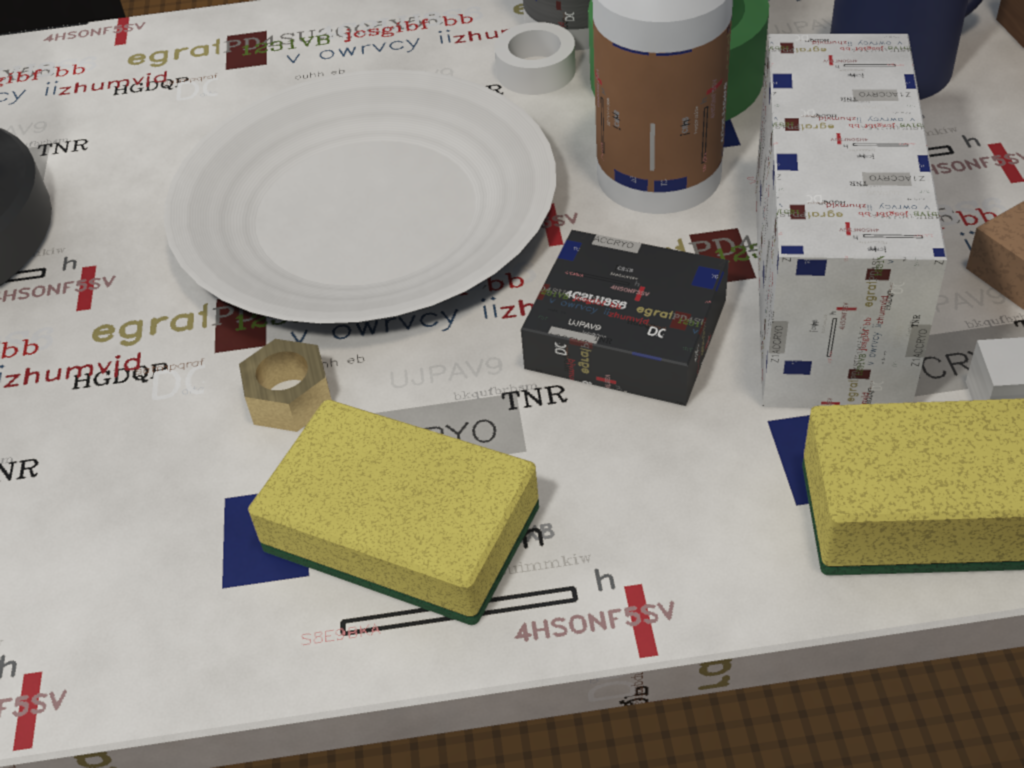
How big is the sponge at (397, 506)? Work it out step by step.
Physical size ≈ 10.9 cm
Endpoints: (279, 464), (516, 549)
Size in the image = √((516 − 279)² + (549 − 464)²) = 252 px
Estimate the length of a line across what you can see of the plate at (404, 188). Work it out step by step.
Physical size ≈ 21.0 cm
Endpoints: (165, 227), (555, 164)
Size in the image = √((555 − 165)² + (227 − 164)²) = 395 px
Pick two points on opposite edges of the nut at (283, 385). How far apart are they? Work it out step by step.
Physical size ≈ 3.9 cm
Endpoints: (244, 395), (325, 375)
Size in the image = √((325 − 244)² + (395 − 375)²) = 83 px
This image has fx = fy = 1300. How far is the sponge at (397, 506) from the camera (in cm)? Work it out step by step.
Depth = focal length × physical size / size in the image = 1300 × 10.9 / 252 = 56.2 cm
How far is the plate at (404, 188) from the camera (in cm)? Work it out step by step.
Depth = focal length × physical size / size in the image = 1300 × 21.0 / 395 = 69.1 cm
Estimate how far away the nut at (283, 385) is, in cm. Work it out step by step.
Depth = focal length × physical size / size in the image = 1300 × 3.9 / 83 = 61.1 cm
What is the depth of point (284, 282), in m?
0.68
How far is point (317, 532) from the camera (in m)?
0.54
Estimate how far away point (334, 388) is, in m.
0.63
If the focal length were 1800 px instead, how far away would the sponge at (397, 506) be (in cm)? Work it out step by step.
Depth = focal length × physical size / size in the image = 1800 × 10.9 / 252 = 77.9 cm
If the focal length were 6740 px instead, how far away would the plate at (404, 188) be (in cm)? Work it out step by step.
Depth = focal length × physical size / size in the image = 6740 × 21.0 / 395 = 358.3 cm
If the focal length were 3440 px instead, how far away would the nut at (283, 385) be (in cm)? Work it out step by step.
Depth = focal length × physical size / size in the image = 3440 × 3.9 / 83 = 161.6 cm
